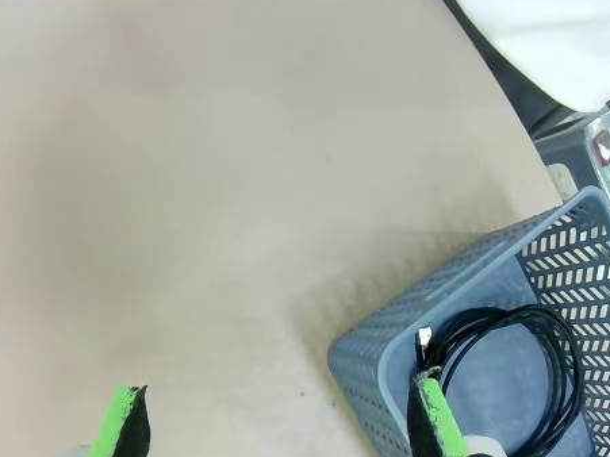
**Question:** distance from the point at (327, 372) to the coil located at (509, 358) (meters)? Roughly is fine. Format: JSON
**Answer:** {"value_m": 0.17}

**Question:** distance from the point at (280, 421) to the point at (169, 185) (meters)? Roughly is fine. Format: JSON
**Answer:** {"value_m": 0.20}

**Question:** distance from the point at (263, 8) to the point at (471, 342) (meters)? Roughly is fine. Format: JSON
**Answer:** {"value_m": 0.33}

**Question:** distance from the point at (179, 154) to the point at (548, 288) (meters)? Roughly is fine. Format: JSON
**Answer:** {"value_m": 0.33}

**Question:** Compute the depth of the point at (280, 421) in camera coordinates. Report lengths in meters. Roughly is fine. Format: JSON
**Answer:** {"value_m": 0.35}

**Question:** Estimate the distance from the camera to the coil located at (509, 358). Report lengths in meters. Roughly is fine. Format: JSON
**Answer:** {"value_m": 0.40}

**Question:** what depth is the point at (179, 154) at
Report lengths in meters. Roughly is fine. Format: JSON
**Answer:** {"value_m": 0.36}

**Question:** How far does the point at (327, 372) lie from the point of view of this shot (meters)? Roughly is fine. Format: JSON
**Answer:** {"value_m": 0.36}

